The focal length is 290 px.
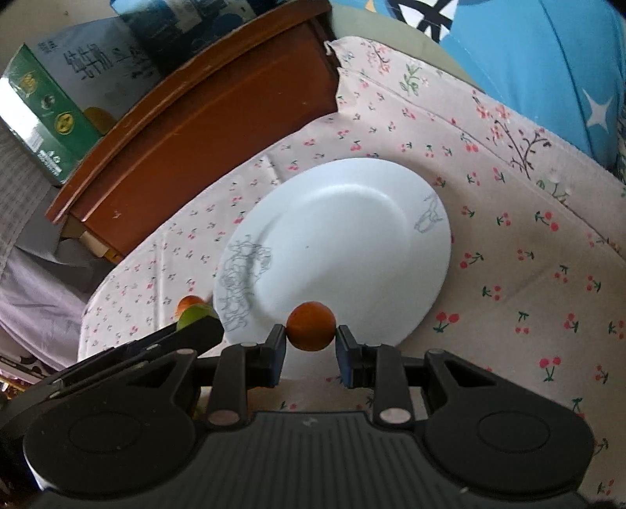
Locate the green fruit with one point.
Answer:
(195,315)

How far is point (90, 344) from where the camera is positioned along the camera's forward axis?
35.0cm

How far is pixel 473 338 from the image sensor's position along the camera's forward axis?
0.483ft

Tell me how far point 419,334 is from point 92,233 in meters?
0.472

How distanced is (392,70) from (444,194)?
4.65 inches

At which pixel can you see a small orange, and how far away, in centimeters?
[310,326], 13.3 centimeters

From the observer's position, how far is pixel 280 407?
181mm

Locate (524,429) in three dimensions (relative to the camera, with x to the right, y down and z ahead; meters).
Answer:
(0.047, 0.036, 0.042)

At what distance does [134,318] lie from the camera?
1.063 feet

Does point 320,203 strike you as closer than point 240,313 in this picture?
No

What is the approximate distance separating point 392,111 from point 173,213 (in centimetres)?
32.8

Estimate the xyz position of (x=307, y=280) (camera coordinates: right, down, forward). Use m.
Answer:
(-0.001, 0.014, 0.226)

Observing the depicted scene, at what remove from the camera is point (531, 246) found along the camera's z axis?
0.153 meters

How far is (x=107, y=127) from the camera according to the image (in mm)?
274

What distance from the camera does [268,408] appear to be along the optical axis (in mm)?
184

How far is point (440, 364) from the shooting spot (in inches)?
3.03

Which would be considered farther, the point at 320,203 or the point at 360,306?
the point at 320,203

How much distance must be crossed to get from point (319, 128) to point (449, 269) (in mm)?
243

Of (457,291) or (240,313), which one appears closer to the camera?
(457,291)
